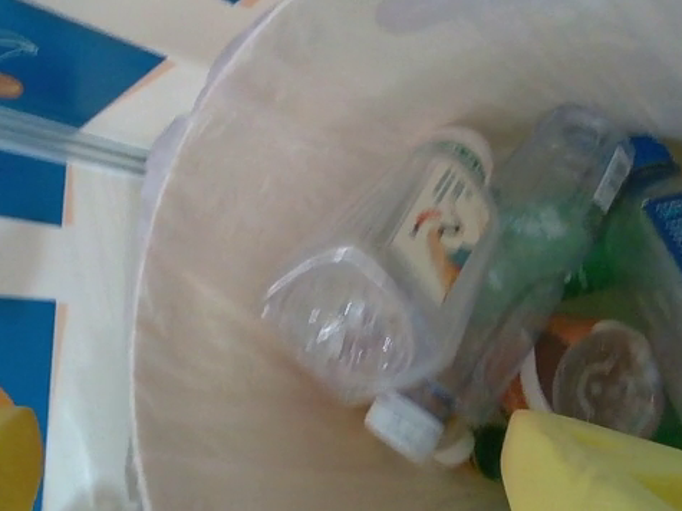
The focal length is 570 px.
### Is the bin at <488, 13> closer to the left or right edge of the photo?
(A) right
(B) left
(A)

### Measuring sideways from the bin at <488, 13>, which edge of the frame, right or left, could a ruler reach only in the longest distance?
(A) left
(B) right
(A)

